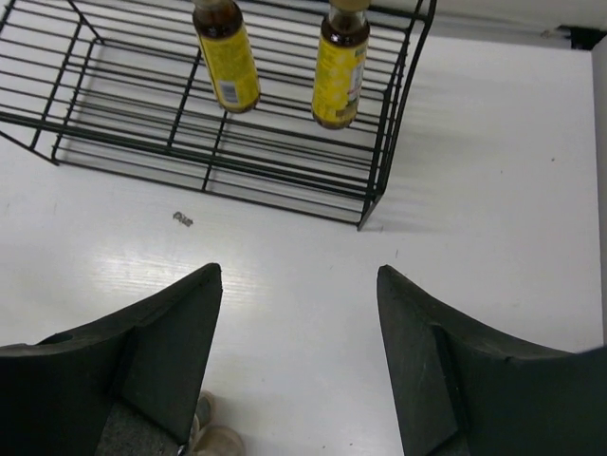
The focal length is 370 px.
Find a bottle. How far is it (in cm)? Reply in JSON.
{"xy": [220, 28], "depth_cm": 26.6}
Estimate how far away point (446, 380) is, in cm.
7.0
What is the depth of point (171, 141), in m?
0.370
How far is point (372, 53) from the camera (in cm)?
54.2
